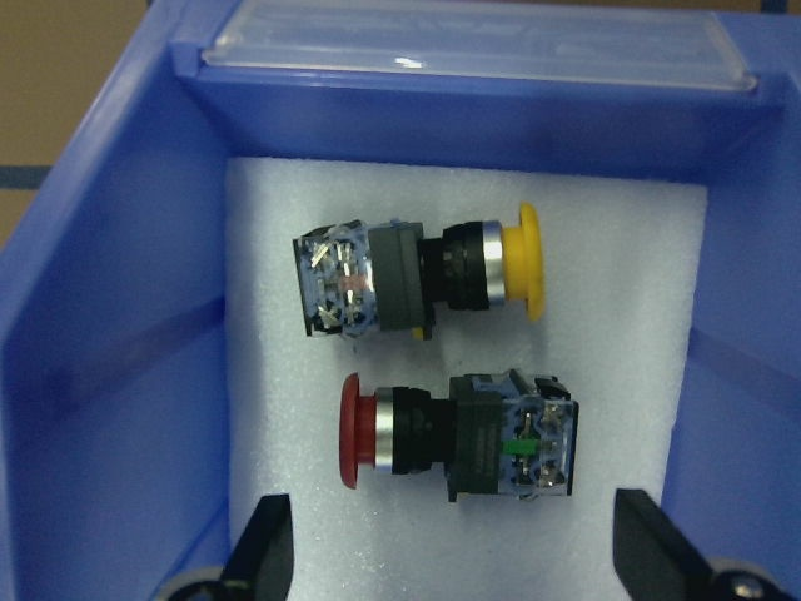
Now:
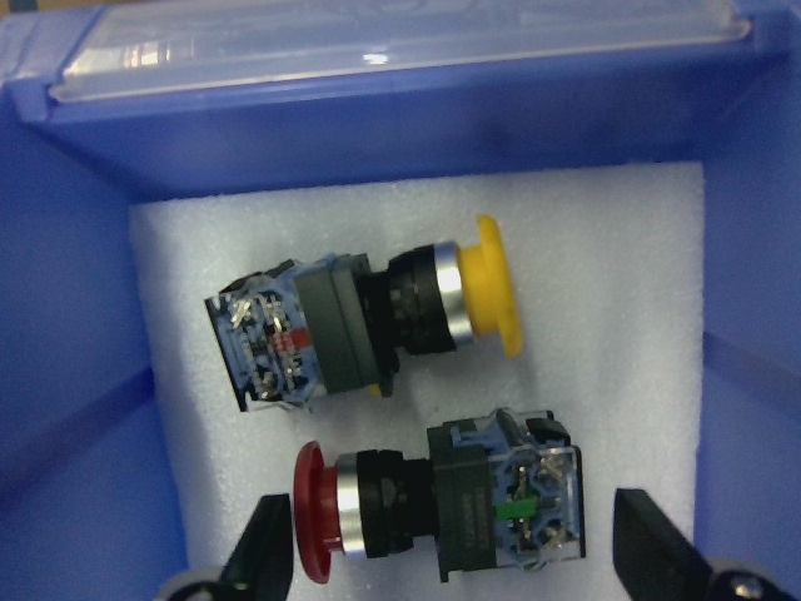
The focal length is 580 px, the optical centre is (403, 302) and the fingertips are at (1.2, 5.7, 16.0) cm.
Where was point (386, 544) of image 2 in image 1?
[409, 462]
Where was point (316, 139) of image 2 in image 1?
[399, 123]
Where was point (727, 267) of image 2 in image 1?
[718, 276]
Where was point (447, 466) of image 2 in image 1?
[469, 403]
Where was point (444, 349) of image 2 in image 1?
[479, 308]
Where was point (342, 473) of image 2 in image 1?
[380, 401]
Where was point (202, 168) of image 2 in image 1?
[300, 134]
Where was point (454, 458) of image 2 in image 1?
[475, 398]
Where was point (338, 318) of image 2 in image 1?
[399, 269]
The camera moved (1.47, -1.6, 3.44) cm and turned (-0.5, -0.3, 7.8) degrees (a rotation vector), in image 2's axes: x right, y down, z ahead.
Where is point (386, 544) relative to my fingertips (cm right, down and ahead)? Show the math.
Same point in image 1: (409, 462)
Lens distortion: small
Corrected for the turn = (409, 462) rotated by (0.5, 0.3, -7.8) degrees = (433, 454)
Parallax in y = 454 − 544 = -90 px
Pixels from centre = 454 − 302 = 152 px
Depth = (focal length × move down − pixels from centre × move ahead) / parallax = (580 × (-1.6) − 152 × 3.44) / (-90) = (-928 − 522.88) / (-90) = -1450.88 / (-90) = 16.1 cm
Right of the camera = (x − centre x) × depth / focal length = (386 − 403) × 16.1 / 580 = -0.5 cm
Down from the camera = (y − centre y) × depth / focal length = (544 − 302) × 16.1 / 580 = 6.7 cm
Offset = (right, down, depth) − fingertips = (-0.5, 6.7, 16.1) − (1.2, 5.7, 16.0) = (-1.7, 1.0, 0.1) cm
Between the fingers? yes
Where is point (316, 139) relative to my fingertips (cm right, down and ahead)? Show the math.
Same point in image 1: (399, 123)
Lens distortion: small
Corrected for the turn = (399, 123) rotated by (0.5, 0.3, -7.8) degrees = (377, 119)
Parallax in x = 377 − 316 = 61 px
Pixels from centre = 377 − 403 = -26 px
Depth = (focal length × move right − pixels from centre × move ahead) / parallax = (580 × 1.47 − (-26) × 3.44) / 61 = (852.6 − (-89.44)) / 61 = 942.04 / 61 = 15.4 cm
Right of the camera = (x − centre x) × depth / focal length = (316 − 403) × 15.4 / 580 = -2.3 cm
Down from the camera = (y − centre y) × depth / focal length = (139 − 302) × 15.4 / 580 = -4.3 cm
Offset = (right, down, depth) − fingertips = (-2.3, -4.3, 15.4) − (1.2, 5.7, 16.0) = (-3.5, -10.0, -0.6) cm
Between the fingers? no
